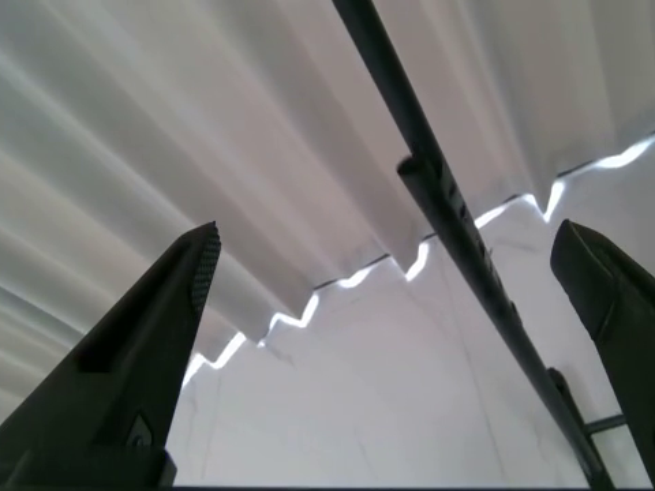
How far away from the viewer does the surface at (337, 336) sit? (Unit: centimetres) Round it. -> 128 centimetres.
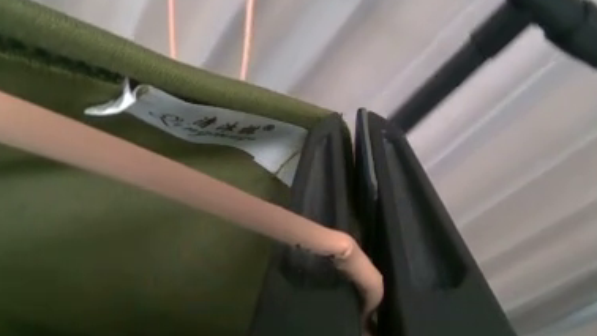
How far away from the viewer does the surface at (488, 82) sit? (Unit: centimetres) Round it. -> 113 centimetres.
